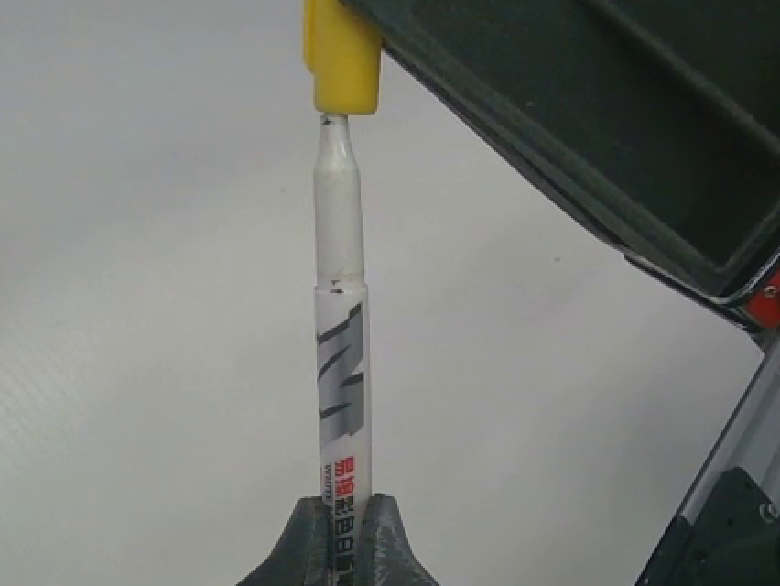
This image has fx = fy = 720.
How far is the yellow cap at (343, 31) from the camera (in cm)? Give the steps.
Real size: about 1.1 cm
Endpoints: (304, 31), (376, 31)
Size in the image = 376 - 304 = 72 px
Depth = focal length * real size / size in the image = 720 * 1.1 / 72 = 11.0 cm
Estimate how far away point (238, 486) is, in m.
0.31
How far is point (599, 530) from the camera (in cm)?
40.7
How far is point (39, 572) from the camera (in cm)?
26.0
